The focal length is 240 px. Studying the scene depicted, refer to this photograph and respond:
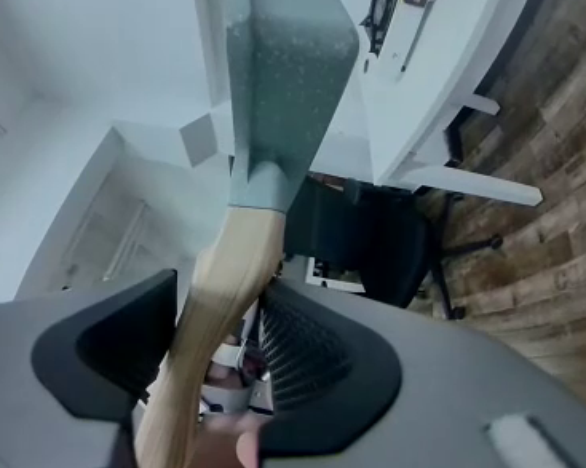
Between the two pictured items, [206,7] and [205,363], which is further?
[206,7]

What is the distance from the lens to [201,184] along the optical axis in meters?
2.12

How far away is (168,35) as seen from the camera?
27.90 inches

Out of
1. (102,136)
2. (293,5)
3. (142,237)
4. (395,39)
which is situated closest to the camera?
(293,5)

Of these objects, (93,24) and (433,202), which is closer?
(93,24)

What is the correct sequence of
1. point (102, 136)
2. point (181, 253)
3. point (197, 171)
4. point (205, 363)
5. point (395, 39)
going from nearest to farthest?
point (205, 363)
point (395, 39)
point (102, 136)
point (197, 171)
point (181, 253)

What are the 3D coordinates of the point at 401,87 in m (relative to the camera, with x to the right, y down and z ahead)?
(0.310, -0.360, 0.564)

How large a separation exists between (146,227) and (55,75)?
2.66 m

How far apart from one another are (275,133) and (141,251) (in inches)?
157.91

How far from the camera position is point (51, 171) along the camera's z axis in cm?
93.8

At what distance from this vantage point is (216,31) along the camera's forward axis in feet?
2.72

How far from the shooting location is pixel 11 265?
80.7cm

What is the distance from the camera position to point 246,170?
0.09 metres

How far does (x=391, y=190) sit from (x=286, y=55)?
4.419 ft

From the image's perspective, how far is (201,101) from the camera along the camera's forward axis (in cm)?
109.4

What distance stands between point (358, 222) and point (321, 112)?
138.7cm

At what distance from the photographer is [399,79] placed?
0.57m

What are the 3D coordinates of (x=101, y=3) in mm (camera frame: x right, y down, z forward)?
(-789, -972, 501)

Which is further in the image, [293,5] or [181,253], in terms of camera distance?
[181,253]

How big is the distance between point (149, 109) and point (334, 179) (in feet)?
4.38

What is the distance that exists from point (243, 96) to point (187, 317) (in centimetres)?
9.3

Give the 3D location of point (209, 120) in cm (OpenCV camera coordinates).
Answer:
(-45.1, -63.0, 119.3)

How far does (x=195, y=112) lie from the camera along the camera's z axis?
112.2 centimetres
